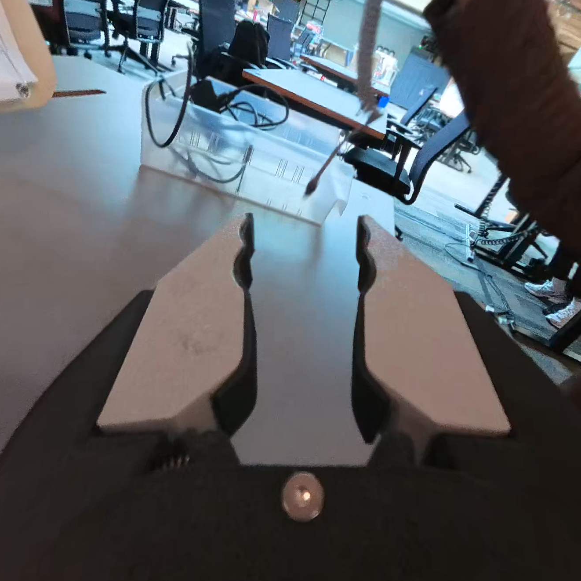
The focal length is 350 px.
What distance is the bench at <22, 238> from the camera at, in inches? 11.9
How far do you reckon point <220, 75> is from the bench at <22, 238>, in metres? 1.985
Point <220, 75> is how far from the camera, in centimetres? 188.7
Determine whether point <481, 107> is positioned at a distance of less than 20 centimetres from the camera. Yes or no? No
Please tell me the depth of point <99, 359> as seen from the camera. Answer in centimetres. 7.8
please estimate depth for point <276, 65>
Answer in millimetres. 2210
